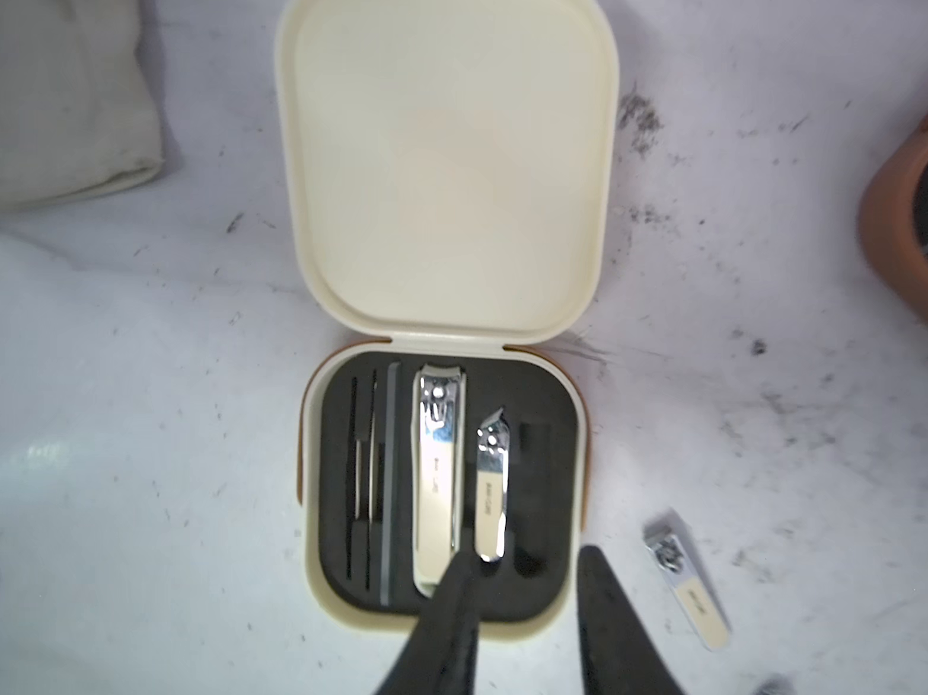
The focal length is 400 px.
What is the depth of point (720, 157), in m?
0.160
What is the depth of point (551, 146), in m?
0.134
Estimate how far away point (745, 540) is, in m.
0.170
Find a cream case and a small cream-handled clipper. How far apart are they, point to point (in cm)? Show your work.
Cream case: at (450, 101), depth ≈ 13.3 cm
Small cream-handled clipper: at (493, 434), depth ≈ 15.4 cm
Offset across the image ≈ 10.8 cm
Depth offset = 15.4 − 13.3 = 2.1 cm
Total distance = √(offset across the image² + depth offset²) = √(10.8² + 2.1²) = 11.0 cm
